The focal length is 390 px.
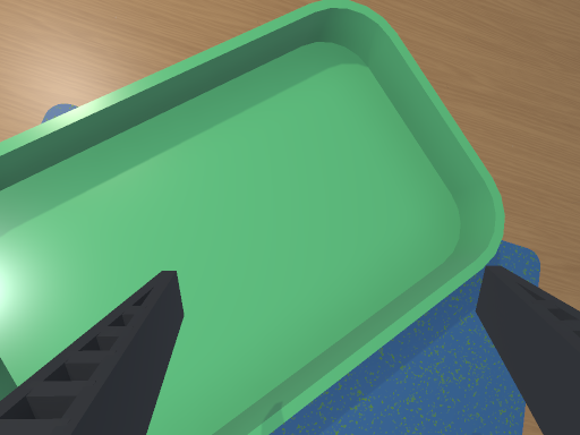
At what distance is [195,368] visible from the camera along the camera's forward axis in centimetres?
22.9

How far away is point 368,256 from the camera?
10.34 inches

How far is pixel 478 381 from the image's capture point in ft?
0.872

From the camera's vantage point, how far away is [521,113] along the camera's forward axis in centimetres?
31.4

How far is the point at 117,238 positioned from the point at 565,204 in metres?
0.333

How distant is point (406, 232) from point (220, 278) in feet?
0.431

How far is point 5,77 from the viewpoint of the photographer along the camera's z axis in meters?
0.241

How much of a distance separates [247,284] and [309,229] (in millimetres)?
55

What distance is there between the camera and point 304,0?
293mm

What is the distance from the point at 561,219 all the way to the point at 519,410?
0.485ft

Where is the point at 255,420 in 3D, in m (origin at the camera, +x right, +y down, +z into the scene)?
(-0.018, 0.108, 0.206)

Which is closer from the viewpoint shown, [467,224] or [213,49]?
[213,49]

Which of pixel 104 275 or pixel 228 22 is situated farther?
pixel 228 22

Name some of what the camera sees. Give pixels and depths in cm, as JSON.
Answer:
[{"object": "tray", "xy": [253, 215], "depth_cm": 25.2}]

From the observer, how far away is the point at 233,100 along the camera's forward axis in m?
0.263

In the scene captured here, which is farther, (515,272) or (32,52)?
(515,272)

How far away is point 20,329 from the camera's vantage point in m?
0.215

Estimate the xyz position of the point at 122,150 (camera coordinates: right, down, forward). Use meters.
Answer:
(-0.105, -0.042, 0.243)
